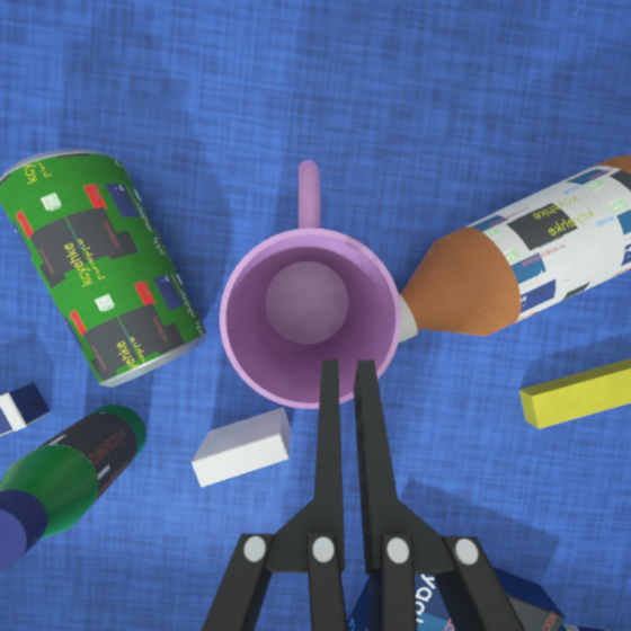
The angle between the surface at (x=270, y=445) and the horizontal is 0 deg.
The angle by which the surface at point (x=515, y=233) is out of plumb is 53 deg.
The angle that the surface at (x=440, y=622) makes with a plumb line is 90 deg.
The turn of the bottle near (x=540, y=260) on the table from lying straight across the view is 25 deg.
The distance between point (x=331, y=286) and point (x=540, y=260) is 0.12 m.
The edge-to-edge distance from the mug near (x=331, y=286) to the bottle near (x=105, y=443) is 0.11 m.
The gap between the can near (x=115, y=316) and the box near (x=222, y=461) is 0.06 m.
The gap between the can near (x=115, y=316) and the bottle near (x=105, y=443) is 0.03 m.
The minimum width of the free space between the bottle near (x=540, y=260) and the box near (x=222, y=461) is 0.09 m.
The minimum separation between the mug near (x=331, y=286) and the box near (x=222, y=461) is 0.04 m.
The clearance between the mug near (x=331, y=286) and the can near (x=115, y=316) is 0.03 m.
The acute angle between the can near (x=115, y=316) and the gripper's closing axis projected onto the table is 65 deg.
